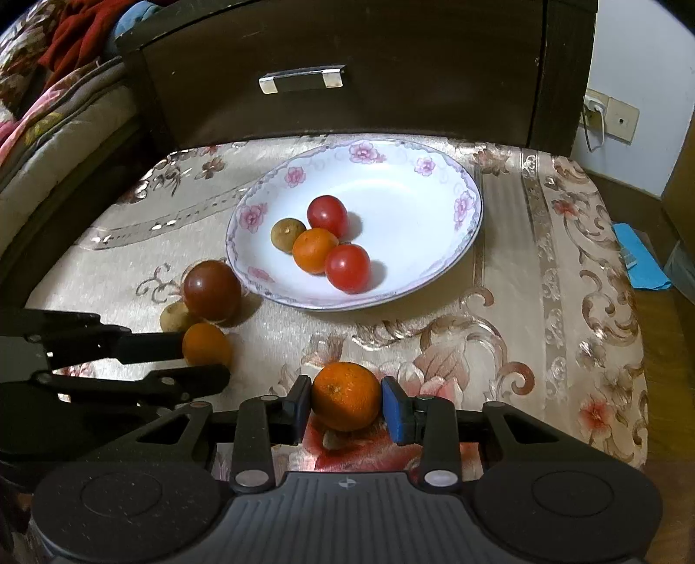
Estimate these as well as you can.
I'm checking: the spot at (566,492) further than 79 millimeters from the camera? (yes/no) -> no
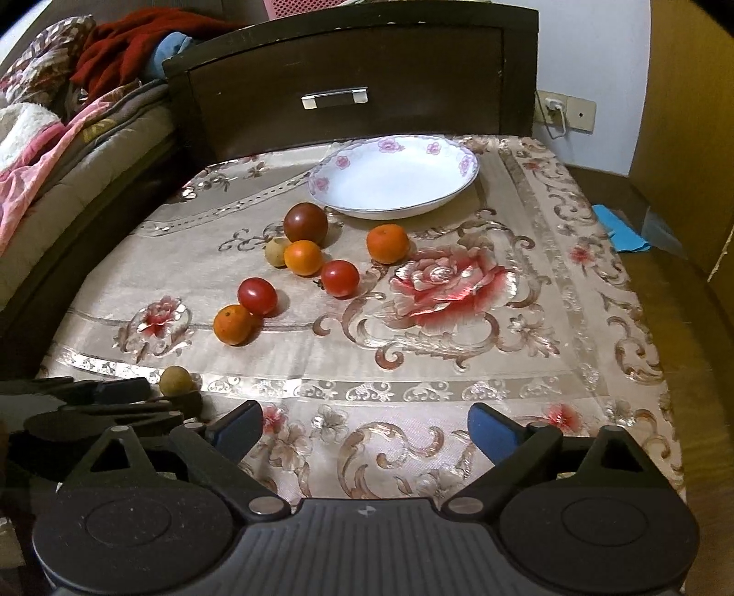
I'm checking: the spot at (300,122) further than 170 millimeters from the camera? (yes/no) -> yes
